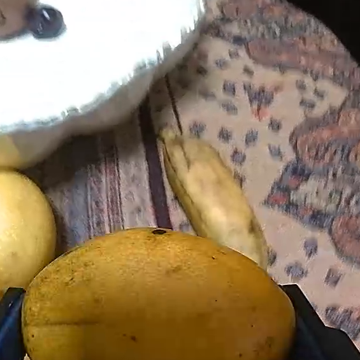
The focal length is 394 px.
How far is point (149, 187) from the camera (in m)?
0.21
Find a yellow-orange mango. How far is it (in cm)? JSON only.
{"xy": [159, 317], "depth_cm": 8.9}
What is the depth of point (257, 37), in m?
0.28
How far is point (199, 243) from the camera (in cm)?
10.2
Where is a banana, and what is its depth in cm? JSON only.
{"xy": [213, 199], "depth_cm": 18.1}
